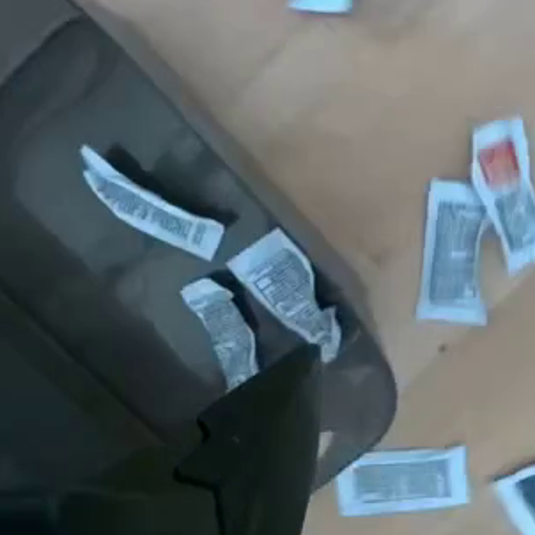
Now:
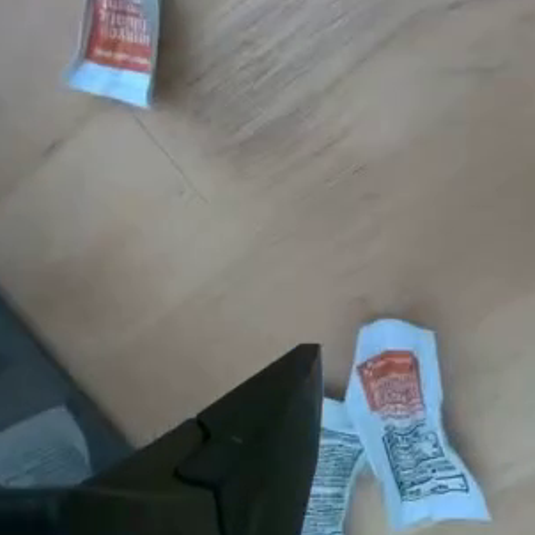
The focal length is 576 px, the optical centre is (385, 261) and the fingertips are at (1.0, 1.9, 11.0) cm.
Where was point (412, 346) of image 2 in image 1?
[508, 133]
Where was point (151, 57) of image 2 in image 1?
out of view
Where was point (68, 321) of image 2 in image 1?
[282, 163]
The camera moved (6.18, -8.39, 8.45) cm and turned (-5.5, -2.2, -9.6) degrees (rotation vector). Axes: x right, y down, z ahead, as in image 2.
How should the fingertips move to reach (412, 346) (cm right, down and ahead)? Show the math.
Same point in image 1: (508, 133)
Lens distortion: small
With the camera's turn undone = (508, 133) rotated by (5.5, 2.2, 9.6) degrees = (560, 97)
Disparity in y = 97 − 346 = -249 px
Pixels from centre = 97 − 261 = -164 px
Depth = (focal length × move down − pixels from centre × move ahead) ÷ disparity = (576 × (-8.39) − (-164) × 8.45) ÷ (-249) = (-4832.64 − (-1385.8)) ÷ (-249) = -3446.84 ÷ (-249) = 13.8 cm
Right of the camera = (x − centre x) × depth ÷ focal length = (412 − 385) × 13.8 ÷ 576 = 0.6 cm
Down from the camera = (y − centre y) × depth ÷ focal length = (346 − 261) × 13.8 ÷ 576 = 2.0 cm
Offset = (right, down, depth) − fingertips = (0.6, 2.0, 13.8) − (1.0, 1.9, 11.0) = (-0.4, 0.1, 2.8) cm
Between the fingers? no
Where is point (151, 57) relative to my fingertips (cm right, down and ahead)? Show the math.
Same point in image 1: out of view, so can't triangulate
Depth ≈ 12.1 cm
Right of the camera = (x − centre x) × depth ÷ focal length = (151 − 385) × 12.1 ÷ 576 = -4.9 cm
Down from the camera = (y − centre y) × depth ÷ focal length = (57 − 261) × 12.1 ÷ 576 = -4.3 cm
Offset = (right, down, depth) − fingertips = (-4.9, -4.3, 12.1) − (1.0, 1.9, 11.0) = (-5.9, -6.2, 1.1) cm
Between the fingers? no
